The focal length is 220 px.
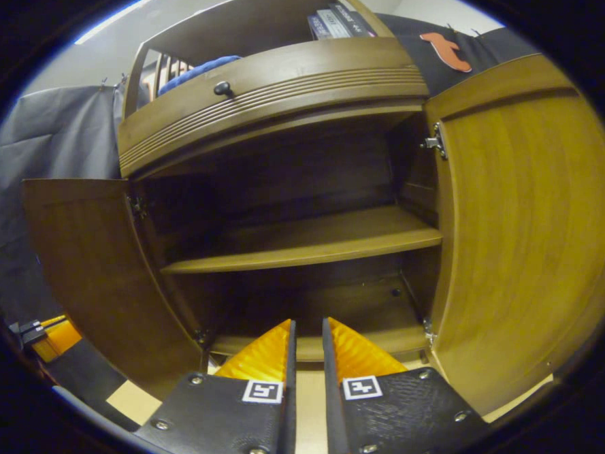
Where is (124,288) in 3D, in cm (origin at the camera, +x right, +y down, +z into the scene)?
(-33.0, 12.6, 28.6)

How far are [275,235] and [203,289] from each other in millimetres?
263

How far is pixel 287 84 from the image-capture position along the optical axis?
244mm

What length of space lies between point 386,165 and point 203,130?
43.8 centimetres

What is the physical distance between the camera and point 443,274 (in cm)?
29.1

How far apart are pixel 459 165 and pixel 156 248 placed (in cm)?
54.4

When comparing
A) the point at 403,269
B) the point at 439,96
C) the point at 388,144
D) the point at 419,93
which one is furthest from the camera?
the point at 403,269

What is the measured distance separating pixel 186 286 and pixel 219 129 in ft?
1.313

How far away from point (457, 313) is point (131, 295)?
0.558 m

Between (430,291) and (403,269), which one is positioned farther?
(403,269)

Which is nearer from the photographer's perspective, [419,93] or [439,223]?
[419,93]

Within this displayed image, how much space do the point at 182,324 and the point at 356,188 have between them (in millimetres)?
576

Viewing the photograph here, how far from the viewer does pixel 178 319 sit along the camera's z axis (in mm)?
394

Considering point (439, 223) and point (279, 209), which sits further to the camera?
point (279, 209)

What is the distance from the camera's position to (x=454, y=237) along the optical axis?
0.237 m

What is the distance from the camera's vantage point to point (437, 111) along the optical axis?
19.1 cm

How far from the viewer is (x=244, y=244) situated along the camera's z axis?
44.7 centimetres

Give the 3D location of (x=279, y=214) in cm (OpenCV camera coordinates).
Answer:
(-6.5, -3.9, 60.8)

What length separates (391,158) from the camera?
486 mm

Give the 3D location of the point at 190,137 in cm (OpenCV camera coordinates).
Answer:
(-17.6, -16.0, 28.2)

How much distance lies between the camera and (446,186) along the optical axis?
23.4 cm

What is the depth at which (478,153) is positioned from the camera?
0.151 meters

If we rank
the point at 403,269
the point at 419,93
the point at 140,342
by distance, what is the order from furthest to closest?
the point at 403,269 > the point at 140,342 > the point at 419,93
